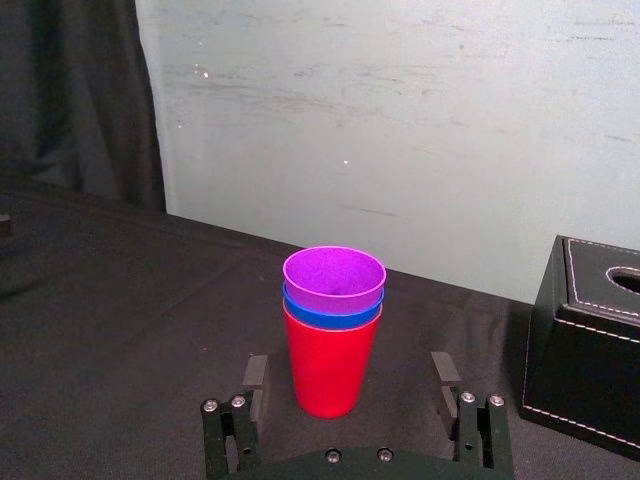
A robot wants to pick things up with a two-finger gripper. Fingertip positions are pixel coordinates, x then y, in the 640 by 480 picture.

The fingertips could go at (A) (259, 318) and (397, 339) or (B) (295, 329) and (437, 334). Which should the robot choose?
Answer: A

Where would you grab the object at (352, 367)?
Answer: [[266, 301], [396, 310]]

